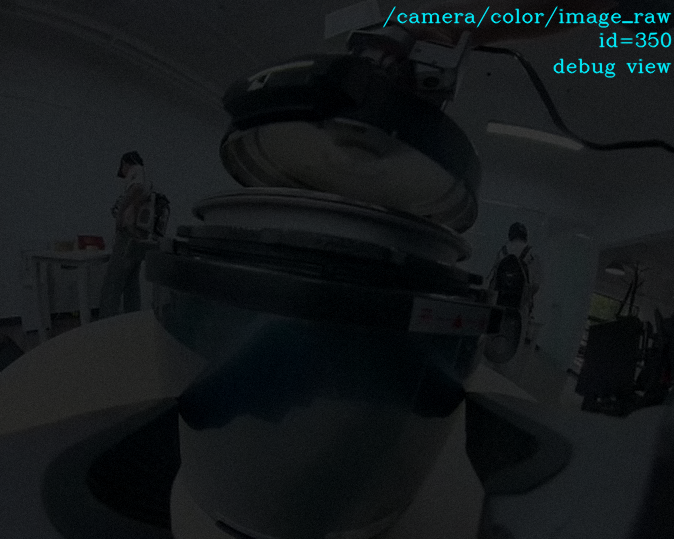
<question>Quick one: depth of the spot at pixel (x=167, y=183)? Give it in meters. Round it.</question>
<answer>Around 2.4 m.</answer>
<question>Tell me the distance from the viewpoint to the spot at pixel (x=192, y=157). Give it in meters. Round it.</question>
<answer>It's roughly 2.6 m from the lens.</answer>
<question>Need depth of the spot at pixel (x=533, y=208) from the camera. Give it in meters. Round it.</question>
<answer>I'd estimate 3.0 m.</answer>
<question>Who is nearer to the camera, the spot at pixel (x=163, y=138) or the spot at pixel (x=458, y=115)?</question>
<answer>The spot at pixel (x=163, y=138) is nearer the lens.</answer>
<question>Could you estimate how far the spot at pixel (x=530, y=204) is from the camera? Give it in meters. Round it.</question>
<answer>Approximately 3.0 m.</answer>
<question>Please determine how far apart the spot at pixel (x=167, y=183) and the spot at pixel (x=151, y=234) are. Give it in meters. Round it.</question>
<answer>Best guess: 1.4 m.</answer>
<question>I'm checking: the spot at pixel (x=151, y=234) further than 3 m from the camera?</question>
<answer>No</answer>
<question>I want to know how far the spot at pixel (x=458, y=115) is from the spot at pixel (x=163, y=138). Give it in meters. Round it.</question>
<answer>Close to 4.3 m.</answer>
